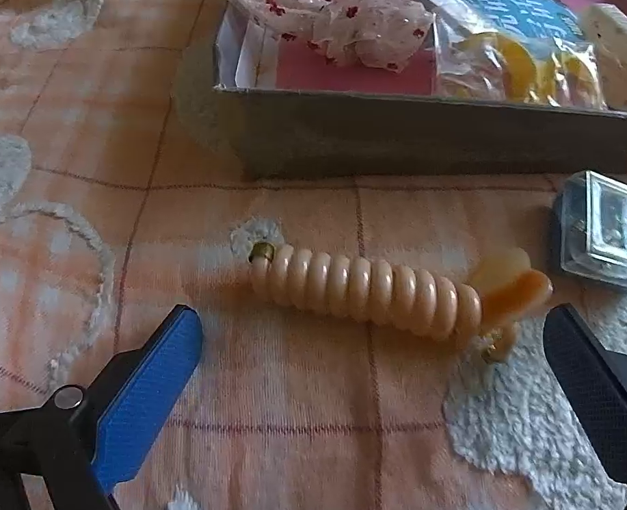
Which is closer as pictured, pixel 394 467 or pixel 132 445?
pixel 132 445

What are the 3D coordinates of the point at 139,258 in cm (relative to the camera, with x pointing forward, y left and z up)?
(12.9, 5.7, -0.2)

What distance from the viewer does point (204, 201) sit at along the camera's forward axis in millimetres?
139

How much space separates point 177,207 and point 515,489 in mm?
138

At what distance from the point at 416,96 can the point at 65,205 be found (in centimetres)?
12.9

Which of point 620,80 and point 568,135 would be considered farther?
point 620,80

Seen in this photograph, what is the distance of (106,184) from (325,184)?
3.22 inches

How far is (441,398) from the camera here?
0.11 m

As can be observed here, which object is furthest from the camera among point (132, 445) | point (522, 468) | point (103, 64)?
point (103, 64)

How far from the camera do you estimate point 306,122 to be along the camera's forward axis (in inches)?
4.76

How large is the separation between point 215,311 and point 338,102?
0.07m

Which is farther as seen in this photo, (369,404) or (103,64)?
(103,64)

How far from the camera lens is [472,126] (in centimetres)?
12.0

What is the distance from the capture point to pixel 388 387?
112 mm

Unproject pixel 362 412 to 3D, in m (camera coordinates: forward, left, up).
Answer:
(0.109, -0.012, -0.043)

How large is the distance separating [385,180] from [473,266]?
4.2 centimetres

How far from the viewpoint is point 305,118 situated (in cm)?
11.9

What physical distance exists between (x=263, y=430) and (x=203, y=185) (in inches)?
3.26

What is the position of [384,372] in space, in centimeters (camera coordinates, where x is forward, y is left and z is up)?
(11.3, -1.9, -3.3)

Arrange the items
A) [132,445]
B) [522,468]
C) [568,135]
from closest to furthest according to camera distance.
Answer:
[132,445]
[522,468]
[568,135]

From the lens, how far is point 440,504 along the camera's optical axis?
9.7 centimetres

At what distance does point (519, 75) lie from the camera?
0.436ft

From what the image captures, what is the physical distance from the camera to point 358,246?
0.13 metres
